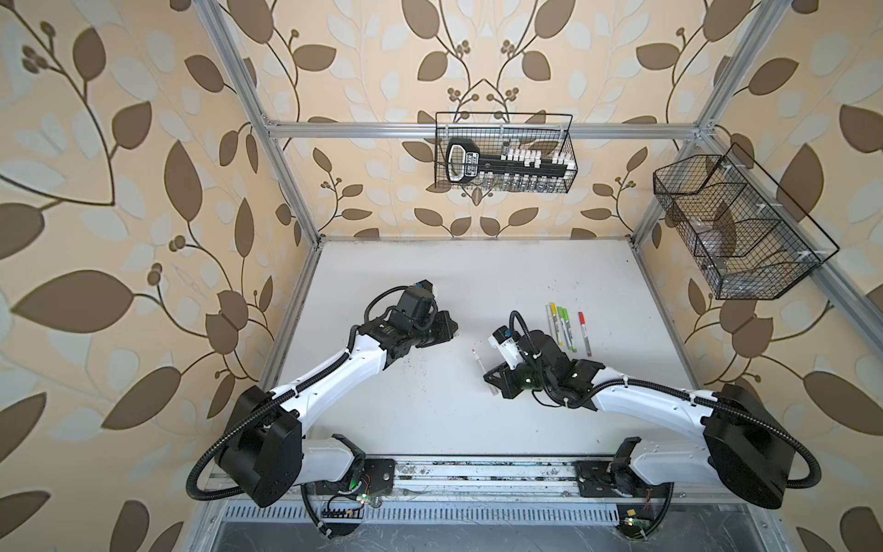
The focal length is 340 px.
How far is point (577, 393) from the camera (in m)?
0.60
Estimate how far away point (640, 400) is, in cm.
52.0
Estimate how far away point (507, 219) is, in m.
1.22
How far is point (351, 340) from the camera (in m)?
0.56
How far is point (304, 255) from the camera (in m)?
1.26
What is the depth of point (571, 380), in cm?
61.6
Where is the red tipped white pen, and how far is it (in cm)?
(584, 330), 98.3 cm
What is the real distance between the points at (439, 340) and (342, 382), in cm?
27.2
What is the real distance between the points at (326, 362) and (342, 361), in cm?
2.3
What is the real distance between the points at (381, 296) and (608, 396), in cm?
51.3
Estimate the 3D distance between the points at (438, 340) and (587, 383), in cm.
31.1
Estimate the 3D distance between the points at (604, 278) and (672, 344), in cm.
27.3
